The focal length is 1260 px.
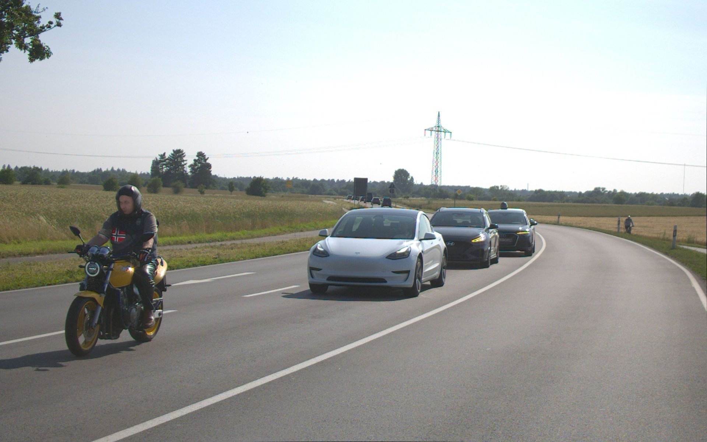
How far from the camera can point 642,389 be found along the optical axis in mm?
10848

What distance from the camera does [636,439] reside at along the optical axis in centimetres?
856

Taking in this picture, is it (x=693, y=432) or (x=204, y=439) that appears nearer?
(x=204, y=439)

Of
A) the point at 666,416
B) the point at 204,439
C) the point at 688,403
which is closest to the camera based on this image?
the point at 204,439

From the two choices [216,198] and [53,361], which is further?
[216,198]

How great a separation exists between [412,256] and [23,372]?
10717 mm

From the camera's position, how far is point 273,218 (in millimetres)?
66701

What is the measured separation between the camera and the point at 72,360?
11.6 metres

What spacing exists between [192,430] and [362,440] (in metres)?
1.14

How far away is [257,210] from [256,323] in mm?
48866

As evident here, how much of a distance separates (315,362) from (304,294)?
863 centimetres

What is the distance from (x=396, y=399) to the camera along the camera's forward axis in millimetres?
9849

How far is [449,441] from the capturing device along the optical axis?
325 inches

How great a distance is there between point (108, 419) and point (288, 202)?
63136 mm

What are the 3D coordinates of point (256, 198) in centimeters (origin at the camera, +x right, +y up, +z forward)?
(-501, 95, 6695)

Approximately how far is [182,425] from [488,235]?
22.9m

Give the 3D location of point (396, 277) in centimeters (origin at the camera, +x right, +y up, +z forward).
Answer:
(73, -99, 2045)

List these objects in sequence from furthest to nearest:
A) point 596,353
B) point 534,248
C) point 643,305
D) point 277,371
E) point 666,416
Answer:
point 534,248
point 643,305
point 596,353
point 277,371
point 666,416

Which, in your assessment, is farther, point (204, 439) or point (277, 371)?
point (277, 371)

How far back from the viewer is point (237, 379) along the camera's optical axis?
10784 mm

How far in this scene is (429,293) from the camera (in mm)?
20933

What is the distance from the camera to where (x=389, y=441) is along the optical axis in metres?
8.16

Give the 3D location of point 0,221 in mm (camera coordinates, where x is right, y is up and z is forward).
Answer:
(-10741, -162, 38645)
